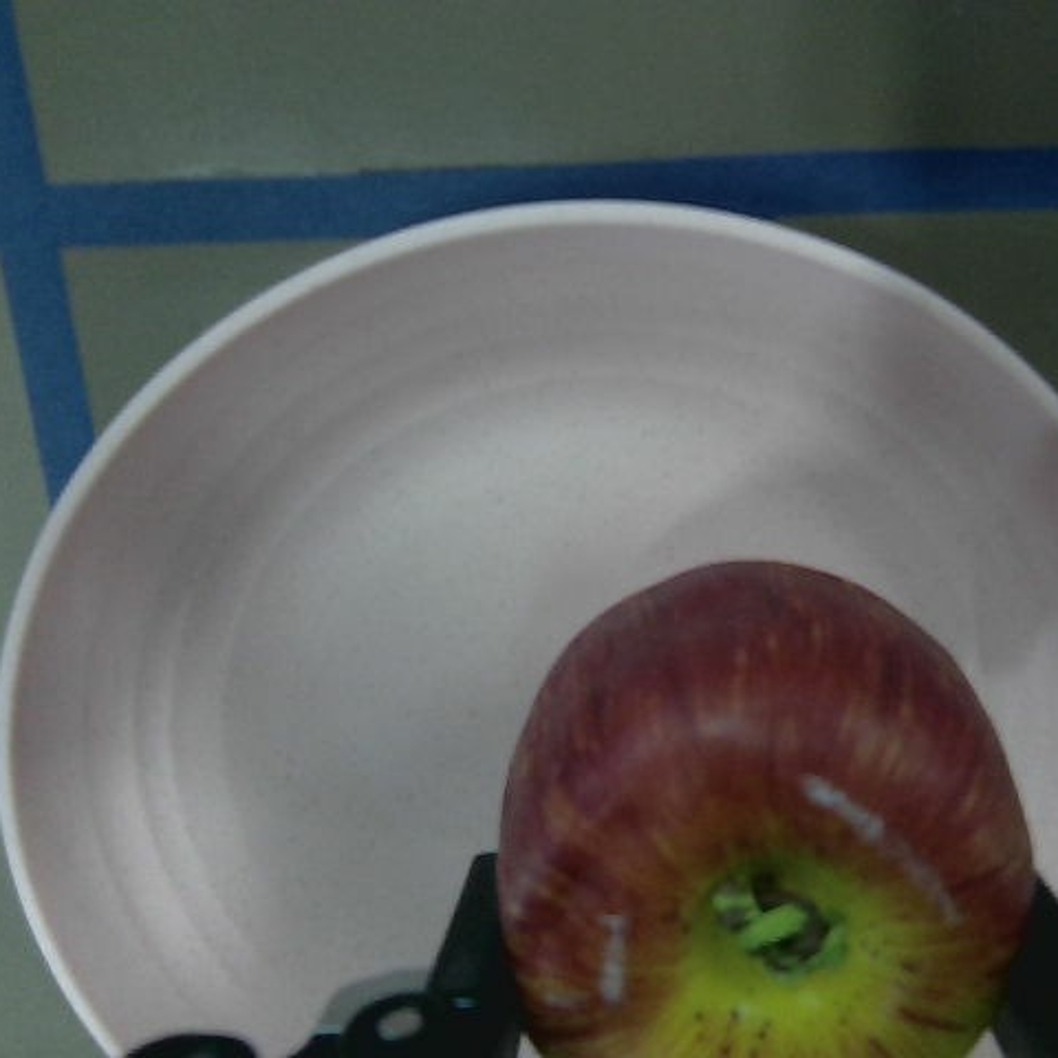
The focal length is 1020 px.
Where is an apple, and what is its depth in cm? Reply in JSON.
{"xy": [768, 854], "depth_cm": 12.0}
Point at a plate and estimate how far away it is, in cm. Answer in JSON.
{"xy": [311, 578], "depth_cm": 17.9}
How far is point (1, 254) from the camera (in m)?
0.17
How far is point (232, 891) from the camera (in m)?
0.19
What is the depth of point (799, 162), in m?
0.17
